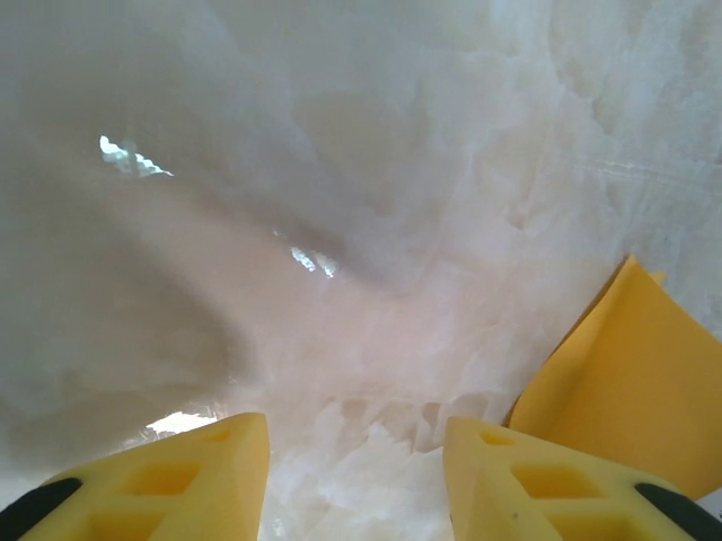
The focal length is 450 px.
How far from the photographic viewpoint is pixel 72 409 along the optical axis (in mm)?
83

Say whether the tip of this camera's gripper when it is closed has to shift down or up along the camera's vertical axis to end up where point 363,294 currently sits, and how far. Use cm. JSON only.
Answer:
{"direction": "up", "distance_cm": 2.9}

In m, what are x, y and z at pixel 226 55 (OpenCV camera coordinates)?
(-0.022, -0.037, 0.075)

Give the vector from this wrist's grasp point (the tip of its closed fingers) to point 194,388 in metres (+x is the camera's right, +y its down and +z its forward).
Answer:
(-0.036, -0.009, 0.003)

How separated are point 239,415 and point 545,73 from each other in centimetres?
11.7

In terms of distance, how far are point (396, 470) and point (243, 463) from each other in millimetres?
95

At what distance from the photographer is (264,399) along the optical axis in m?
0.109

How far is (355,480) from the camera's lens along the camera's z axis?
0.473 feet

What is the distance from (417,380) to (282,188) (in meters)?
0.081

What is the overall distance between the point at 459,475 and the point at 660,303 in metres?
0.153

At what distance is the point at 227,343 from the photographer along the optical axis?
9.7 centimetres

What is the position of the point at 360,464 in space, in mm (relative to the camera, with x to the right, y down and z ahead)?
(2, 61, 143)

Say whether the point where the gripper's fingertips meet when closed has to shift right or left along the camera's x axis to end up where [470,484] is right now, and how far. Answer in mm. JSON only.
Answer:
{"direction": "right", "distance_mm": 19}

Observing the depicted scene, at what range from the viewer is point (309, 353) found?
111 mm

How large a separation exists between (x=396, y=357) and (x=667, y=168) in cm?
15.0

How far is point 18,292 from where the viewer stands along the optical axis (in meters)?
0.071

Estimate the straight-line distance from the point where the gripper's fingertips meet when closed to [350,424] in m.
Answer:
0.039

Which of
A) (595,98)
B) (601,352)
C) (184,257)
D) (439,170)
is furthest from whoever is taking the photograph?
(601,352)

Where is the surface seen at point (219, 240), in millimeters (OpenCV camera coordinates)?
(-26, -7, 87)

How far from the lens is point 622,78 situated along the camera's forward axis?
5.63 inches

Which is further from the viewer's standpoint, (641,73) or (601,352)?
(601,352)

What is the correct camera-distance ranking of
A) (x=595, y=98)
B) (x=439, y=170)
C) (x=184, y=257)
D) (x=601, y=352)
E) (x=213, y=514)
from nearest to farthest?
(x=213, y=514), (x=184, y=257), (x=439, y=170), (x=595, y=98), (x=601, y=352)

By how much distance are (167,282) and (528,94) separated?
10.4 centimetres

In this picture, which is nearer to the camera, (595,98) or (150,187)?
(150,187)

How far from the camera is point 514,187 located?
133 millimetres

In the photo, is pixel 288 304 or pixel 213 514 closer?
pixel 213 514

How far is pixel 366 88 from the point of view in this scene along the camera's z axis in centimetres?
9.2
